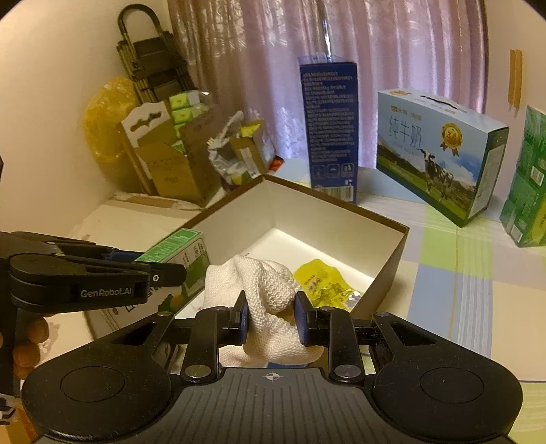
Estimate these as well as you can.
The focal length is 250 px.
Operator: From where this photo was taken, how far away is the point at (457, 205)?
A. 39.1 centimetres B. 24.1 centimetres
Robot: A
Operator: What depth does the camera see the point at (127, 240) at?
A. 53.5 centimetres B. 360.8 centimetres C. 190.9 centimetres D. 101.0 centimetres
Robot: D
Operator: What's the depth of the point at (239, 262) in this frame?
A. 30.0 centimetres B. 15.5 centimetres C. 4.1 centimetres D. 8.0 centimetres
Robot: B
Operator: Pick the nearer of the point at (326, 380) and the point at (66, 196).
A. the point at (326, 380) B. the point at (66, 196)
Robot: A
